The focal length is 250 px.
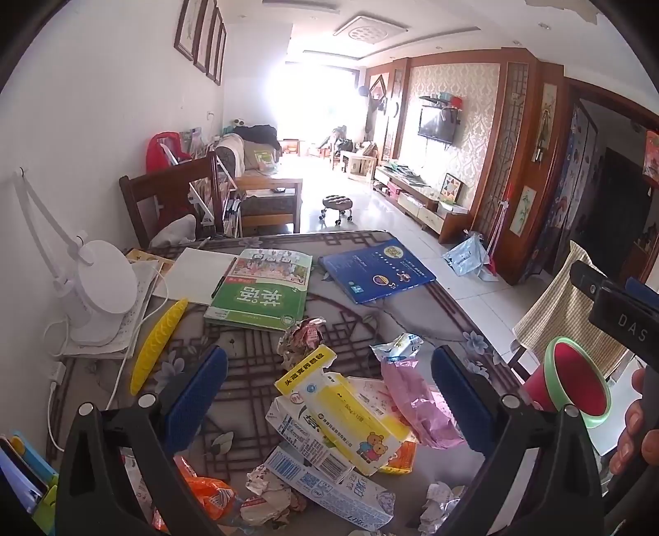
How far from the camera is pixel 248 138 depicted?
112.26 inches

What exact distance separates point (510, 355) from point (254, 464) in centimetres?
175.2

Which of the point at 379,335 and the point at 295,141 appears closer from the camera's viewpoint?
the point at 379,335

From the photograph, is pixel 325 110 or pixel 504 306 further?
pixel 325 110

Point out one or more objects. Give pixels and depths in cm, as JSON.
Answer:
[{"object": "patterned table cover", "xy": [255, 363], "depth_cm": 37.8}]

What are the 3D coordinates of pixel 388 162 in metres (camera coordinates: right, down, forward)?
(0.964, -1.903, 3.789)

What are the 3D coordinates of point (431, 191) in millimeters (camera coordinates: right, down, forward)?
(1257, -1071, 2852)

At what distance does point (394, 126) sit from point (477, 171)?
1.887 metres

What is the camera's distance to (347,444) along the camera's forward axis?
0.658 ft

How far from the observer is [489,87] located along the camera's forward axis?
5.629 feet

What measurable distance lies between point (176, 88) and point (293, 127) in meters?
4.134

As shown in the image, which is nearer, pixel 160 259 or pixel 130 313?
pixel 130 313

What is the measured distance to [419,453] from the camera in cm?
27.4

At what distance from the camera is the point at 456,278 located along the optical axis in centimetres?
203.7

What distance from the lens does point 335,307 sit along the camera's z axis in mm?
504

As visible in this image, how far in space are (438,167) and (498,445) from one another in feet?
11.438

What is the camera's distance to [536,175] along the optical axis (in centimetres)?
156.1

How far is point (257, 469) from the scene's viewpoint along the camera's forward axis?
22.0cm
